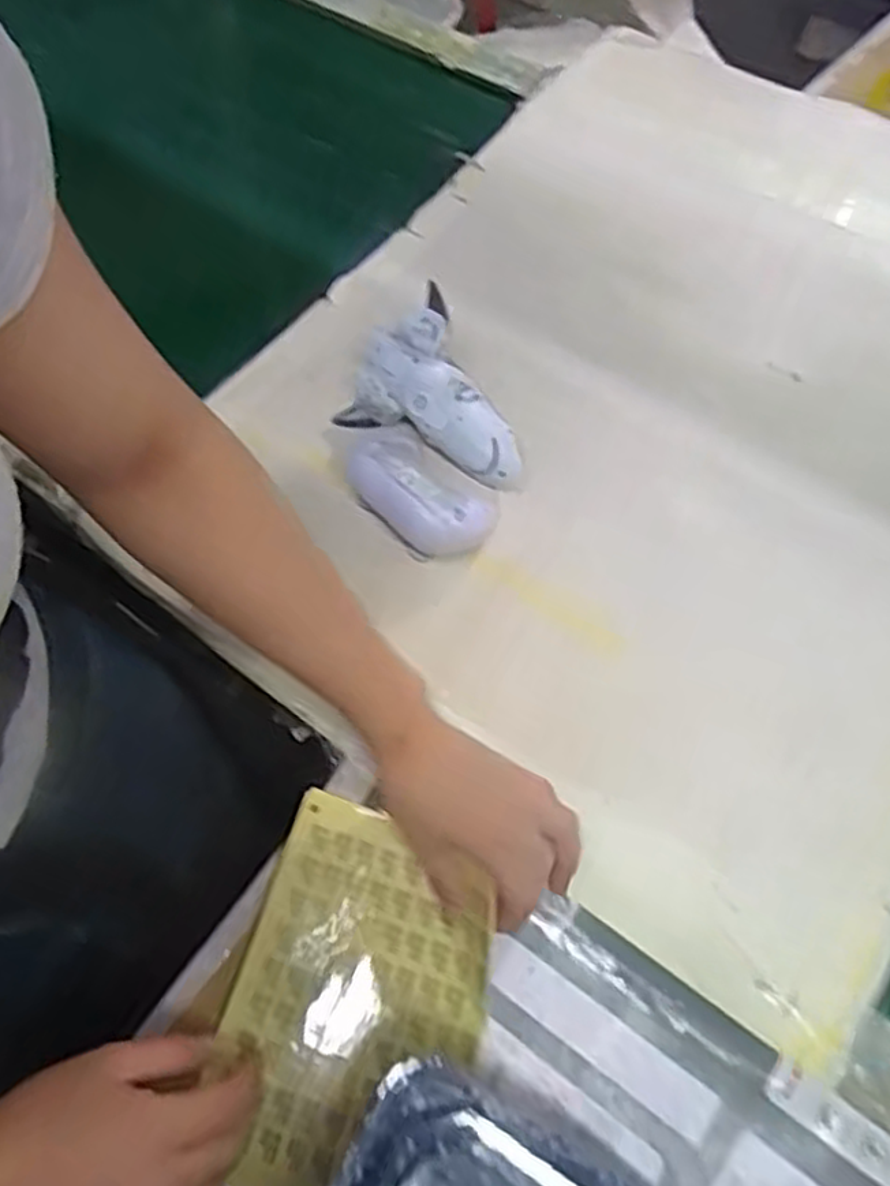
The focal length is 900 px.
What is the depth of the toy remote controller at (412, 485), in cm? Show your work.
Endpoints: (353, 441), (479, 550)
True size ~ 12.5 cm
Apparent size = sqrt((479 - 353)**2 + (550 - 441)**2) = 167 px
Distance from the camera = focal length * true size / apparent size = 900 * 12.5 / 167 = 67.4 cm
